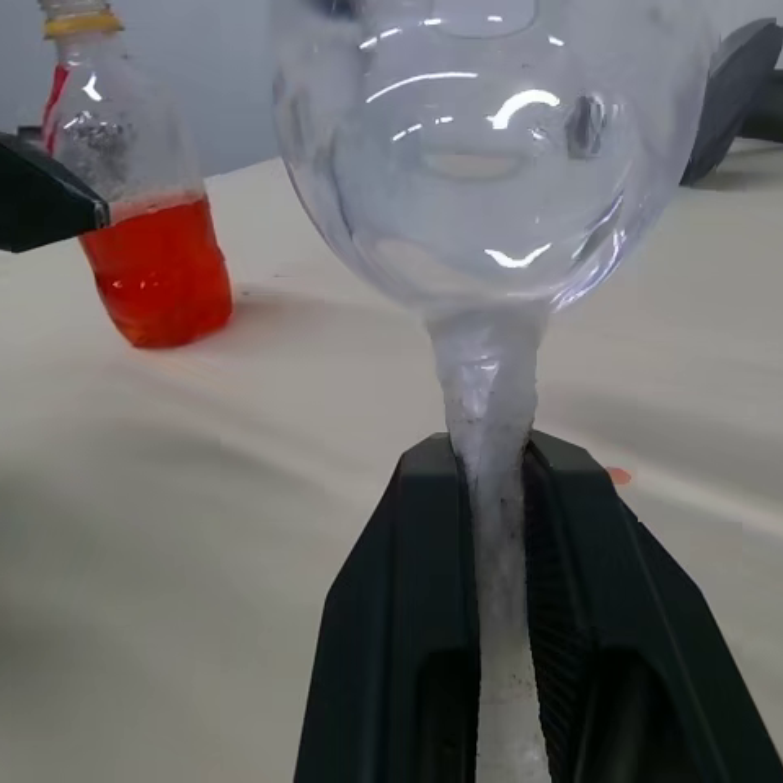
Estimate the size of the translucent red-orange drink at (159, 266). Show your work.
True size ≈ 6.9 cm
Endpoints: (140, 209), (185, 342)
Apparent size = √((185 − 140)² + (342 − 209)²) = 140 px
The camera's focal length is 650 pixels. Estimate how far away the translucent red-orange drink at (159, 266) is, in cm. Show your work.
Depth = focal length × true size ÷ apparent size = 650 × 6.9 ÷ 140 = 32.0 cm
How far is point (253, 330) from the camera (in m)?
0.347
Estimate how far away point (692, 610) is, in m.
0.063
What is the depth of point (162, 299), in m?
0.320
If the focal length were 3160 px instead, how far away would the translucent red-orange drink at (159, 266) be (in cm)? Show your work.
Depth = focal length × true size ÷ apparent size = 3160 × 6.9 ÷ 140 = 155.7 cm
